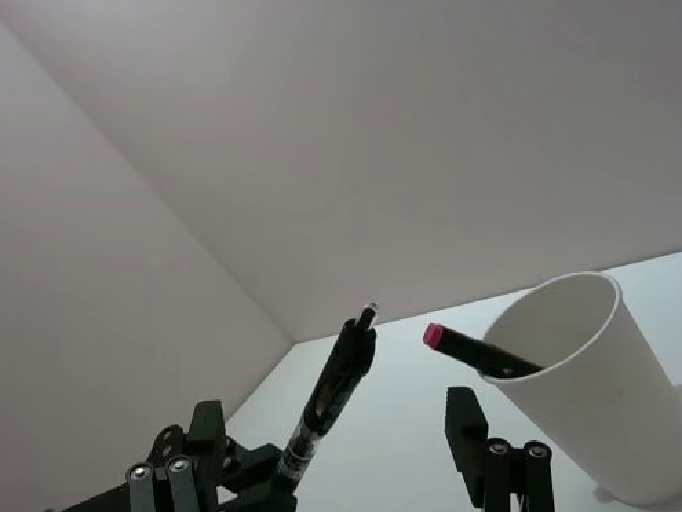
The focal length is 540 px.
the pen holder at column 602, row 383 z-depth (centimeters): 27.7
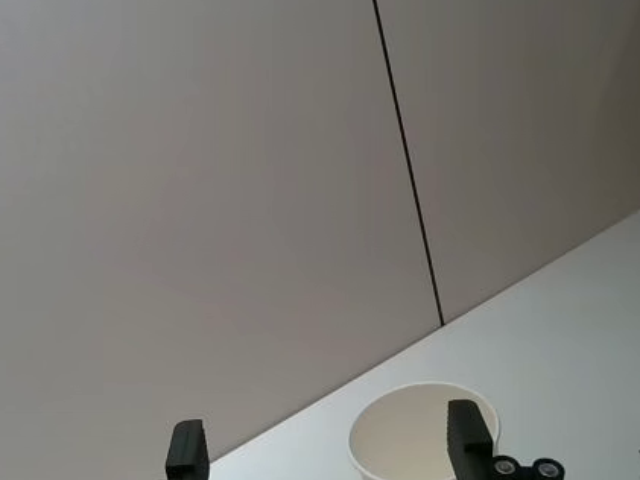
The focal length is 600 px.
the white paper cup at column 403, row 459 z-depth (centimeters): 38.8
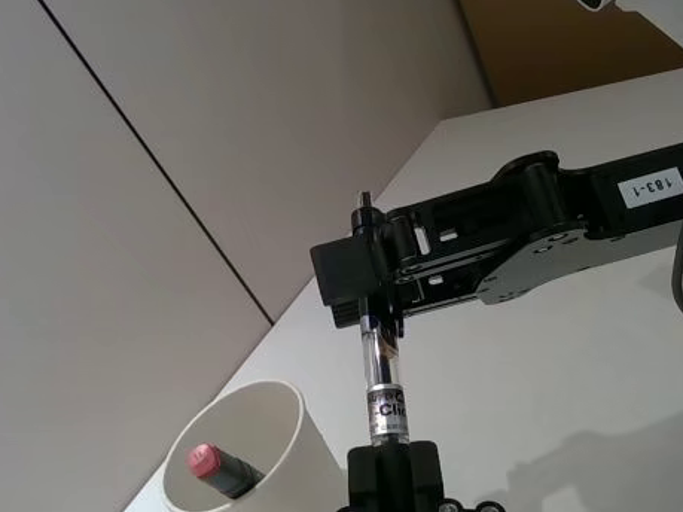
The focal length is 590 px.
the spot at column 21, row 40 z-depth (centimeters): 44.9
